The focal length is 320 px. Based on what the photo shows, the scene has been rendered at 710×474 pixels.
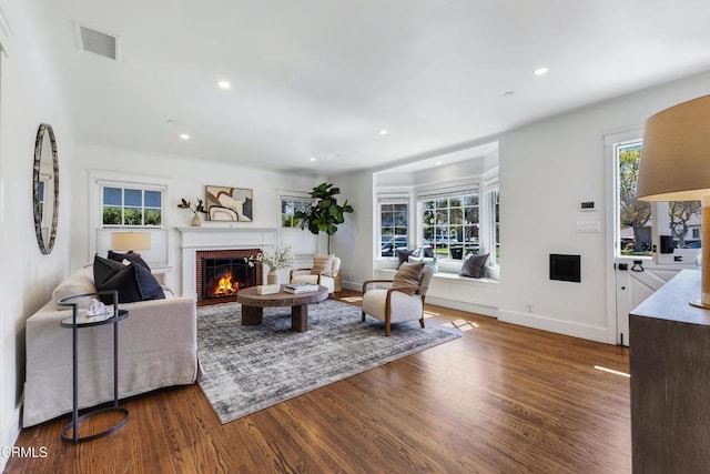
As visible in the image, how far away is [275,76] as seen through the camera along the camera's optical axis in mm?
2848

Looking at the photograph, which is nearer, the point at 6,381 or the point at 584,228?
the point at 6,381

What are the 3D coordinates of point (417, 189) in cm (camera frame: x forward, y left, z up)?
(639, -126, 96)

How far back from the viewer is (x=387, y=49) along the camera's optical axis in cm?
244

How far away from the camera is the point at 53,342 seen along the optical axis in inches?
79.9

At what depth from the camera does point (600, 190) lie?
11.4 ft

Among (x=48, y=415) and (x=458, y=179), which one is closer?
(x=48, y=415)

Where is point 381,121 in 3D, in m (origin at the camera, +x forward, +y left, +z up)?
(3.93, -0.32, 1.43)

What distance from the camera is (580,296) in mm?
3639

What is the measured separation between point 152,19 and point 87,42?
675 millimetres

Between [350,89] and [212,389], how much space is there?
9.43 feet

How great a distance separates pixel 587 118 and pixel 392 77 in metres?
2.39

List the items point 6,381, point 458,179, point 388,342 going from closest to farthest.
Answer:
1. point 6,381
2. point 388,342
3. point 458,179

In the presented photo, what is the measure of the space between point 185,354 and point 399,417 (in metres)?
1.68

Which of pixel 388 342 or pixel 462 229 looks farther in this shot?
pixel 462 229

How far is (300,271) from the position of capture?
5.92m

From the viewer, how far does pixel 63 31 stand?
2.22 meters

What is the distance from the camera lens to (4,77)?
5.59 feet

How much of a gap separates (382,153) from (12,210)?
451 cm

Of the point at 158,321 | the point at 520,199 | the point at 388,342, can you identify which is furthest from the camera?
the point at 520,199

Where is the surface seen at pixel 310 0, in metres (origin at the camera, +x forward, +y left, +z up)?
(1.95, 0.28, 1.45)

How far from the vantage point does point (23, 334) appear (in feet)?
6.95

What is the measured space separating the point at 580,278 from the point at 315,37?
3.70 m
